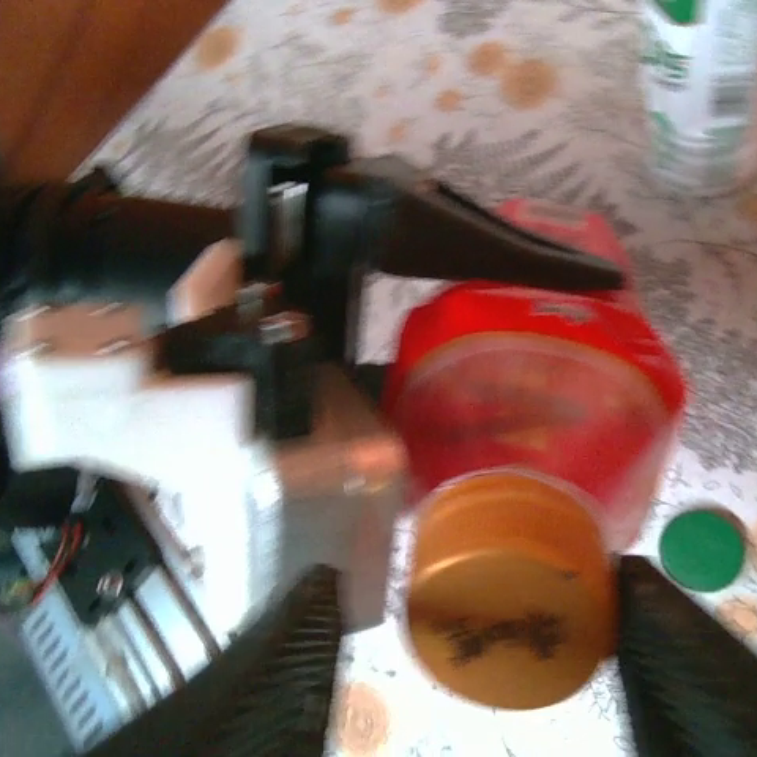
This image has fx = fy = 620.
my fingertips and the orange cap at x=510, y=593: how far apart, in cm?
Answer: ~1.6 centimetres
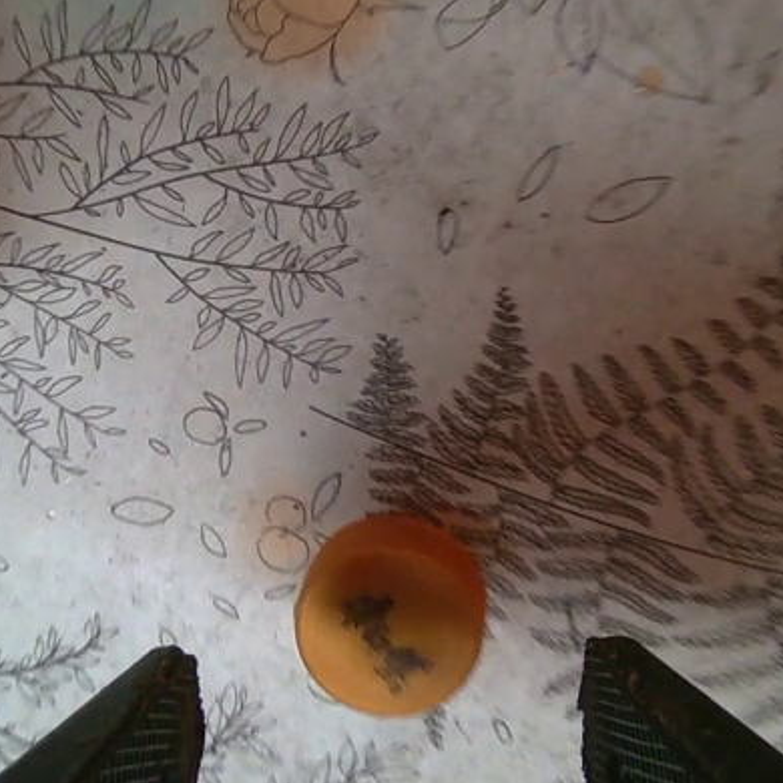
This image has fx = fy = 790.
my fingertips and the orange cap at x=392, y=609: how far apart, in cm?
Answer: ~1.9 centimetres
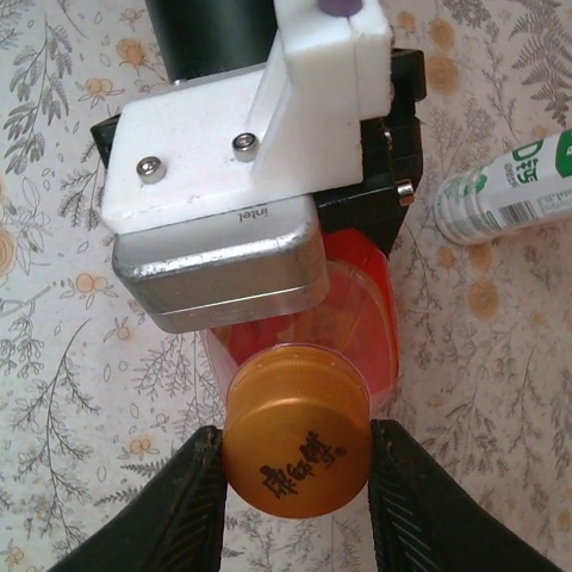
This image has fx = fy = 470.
my fingertips and the orange cap at x=297, y=439: how far apart, in cm?
Answer: ~0.9 centimetres
